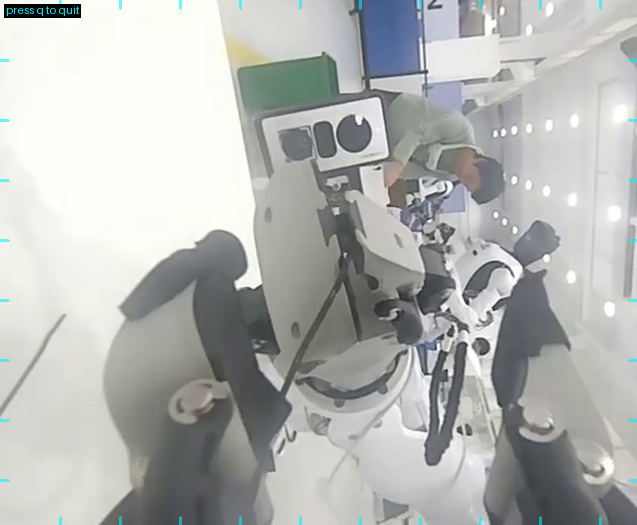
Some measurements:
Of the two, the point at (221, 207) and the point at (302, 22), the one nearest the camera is the point at (221, 207).
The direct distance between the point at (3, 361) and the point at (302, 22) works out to 13 feet.
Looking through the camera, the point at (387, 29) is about 18 feet away.
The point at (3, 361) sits 1 foot from the camera.
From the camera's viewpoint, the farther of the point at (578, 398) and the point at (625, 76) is the point at (625, 76).
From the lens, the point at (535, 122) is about 19 feet away.
